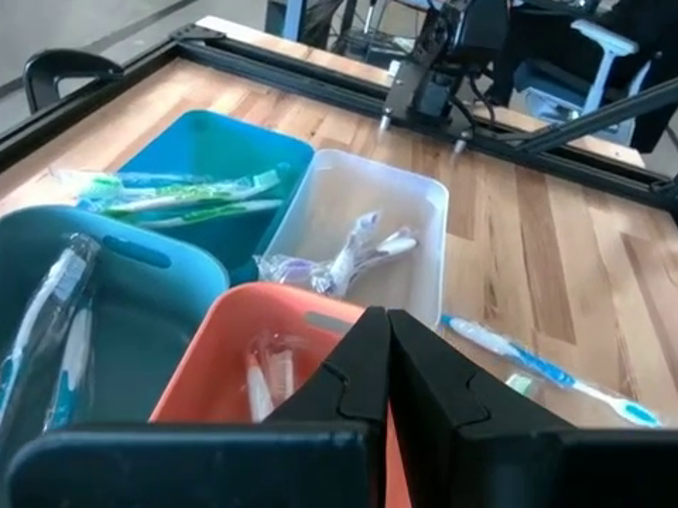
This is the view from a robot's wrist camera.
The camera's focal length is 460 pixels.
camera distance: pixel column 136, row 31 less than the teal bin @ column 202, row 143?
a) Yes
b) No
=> b
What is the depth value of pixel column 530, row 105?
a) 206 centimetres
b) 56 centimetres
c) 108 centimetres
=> a
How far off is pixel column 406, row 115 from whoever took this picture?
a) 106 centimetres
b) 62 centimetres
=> b
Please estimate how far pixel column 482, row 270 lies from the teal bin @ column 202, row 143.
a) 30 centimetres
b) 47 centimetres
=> a
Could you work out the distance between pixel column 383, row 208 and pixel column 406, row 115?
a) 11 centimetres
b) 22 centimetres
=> b
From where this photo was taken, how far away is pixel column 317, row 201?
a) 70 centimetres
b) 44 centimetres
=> b
